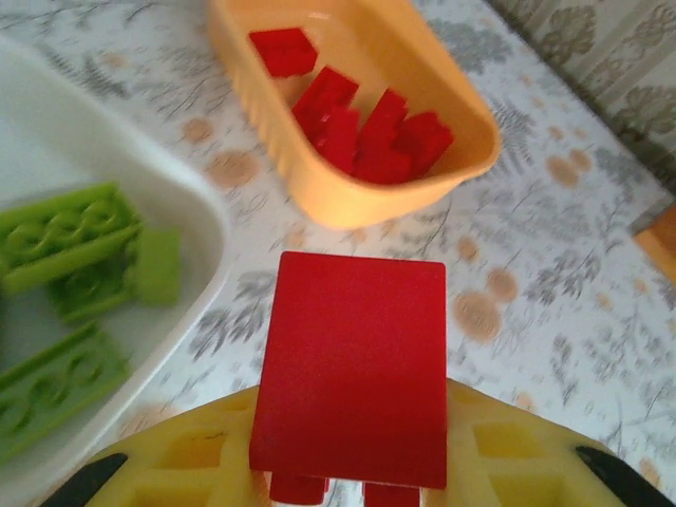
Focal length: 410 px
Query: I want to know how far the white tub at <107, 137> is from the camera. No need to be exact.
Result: 21 centimetres
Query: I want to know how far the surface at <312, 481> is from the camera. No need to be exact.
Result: 7 centimetres
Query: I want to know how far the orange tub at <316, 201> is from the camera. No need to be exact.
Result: 26 centimetres
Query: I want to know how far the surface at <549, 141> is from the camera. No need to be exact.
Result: 44 centimetres
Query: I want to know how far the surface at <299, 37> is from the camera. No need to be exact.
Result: 33 centimetres
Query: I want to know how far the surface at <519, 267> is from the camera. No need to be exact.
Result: 34 centimetres
